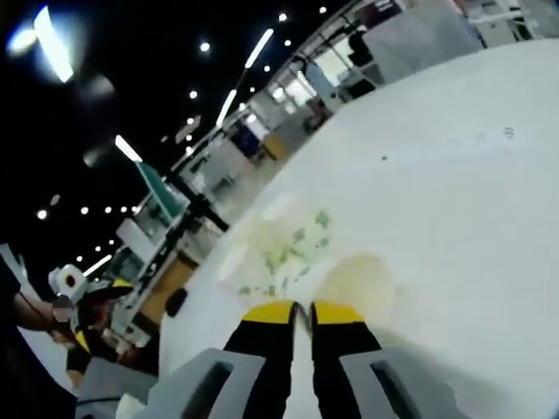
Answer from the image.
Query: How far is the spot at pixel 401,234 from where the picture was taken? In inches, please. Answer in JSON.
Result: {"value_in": 7}
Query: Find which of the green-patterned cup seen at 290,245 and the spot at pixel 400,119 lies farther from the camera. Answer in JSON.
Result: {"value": "spot at pixel 400,119"}
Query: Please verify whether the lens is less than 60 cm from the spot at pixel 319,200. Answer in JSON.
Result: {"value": true}
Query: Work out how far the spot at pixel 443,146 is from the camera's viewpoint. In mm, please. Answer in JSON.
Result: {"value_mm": 202}
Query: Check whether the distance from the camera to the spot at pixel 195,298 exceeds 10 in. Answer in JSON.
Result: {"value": true}
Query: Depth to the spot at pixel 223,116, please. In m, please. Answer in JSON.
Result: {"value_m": 5.44}
